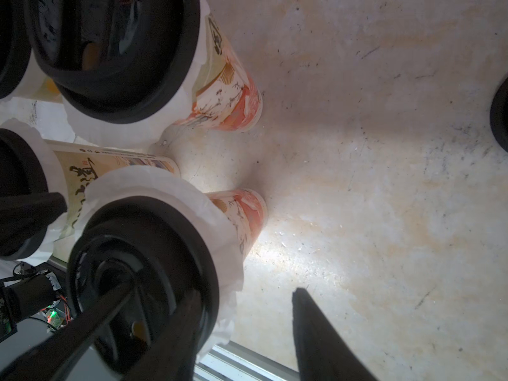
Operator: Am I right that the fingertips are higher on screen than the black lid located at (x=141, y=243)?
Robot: No.
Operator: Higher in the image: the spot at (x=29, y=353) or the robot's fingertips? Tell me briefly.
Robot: In the image, the robot's fingertips appear higher than the spot at (x=29, y=353).
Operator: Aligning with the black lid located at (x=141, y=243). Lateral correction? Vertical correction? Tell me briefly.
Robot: 4.7 centimetres to the left and 2.3 centimetres up, roughly.
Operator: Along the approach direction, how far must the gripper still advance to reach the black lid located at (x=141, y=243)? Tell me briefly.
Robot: 1.2 centimetres more.
